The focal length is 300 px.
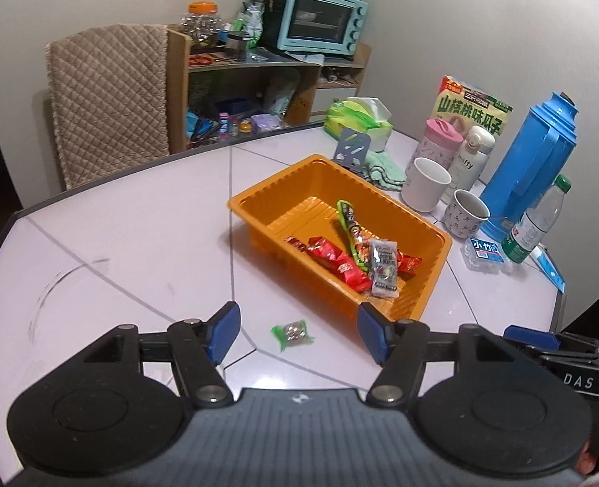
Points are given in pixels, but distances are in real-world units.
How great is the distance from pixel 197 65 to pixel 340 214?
2.393 ft

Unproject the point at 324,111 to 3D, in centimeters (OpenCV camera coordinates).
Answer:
(11.7, -61.5, 130.5)

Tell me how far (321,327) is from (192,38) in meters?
1.056

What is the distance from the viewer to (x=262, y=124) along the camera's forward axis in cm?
118.8

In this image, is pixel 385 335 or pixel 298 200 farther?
pixel 298 200

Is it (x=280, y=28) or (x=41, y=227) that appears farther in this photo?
(x=280, y=28)

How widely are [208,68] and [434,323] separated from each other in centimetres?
93.0

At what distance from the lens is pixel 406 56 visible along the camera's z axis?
108.0cm

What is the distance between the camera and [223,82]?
49.04 inches

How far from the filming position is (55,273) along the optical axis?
312 millimetres

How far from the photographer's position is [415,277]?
41.2 cm

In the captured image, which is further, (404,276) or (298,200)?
(298,200)

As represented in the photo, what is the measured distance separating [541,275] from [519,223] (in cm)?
21.0

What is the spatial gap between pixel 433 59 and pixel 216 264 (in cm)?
121.0

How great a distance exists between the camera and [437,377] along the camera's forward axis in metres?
0.335

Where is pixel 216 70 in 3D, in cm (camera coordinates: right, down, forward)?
(-38.8, -79.7, 119.0)

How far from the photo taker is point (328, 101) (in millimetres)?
1276

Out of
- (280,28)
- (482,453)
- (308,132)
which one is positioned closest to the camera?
(482,453)

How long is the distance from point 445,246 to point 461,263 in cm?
12.3

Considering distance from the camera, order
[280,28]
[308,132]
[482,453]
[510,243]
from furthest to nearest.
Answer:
[280,28] → [308,132] → [510,243] → [482,453]

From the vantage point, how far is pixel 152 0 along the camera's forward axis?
0.762 meters

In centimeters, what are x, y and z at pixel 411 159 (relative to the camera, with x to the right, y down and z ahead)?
(25.8, -19.1, 63.7)

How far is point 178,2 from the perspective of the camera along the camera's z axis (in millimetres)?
831
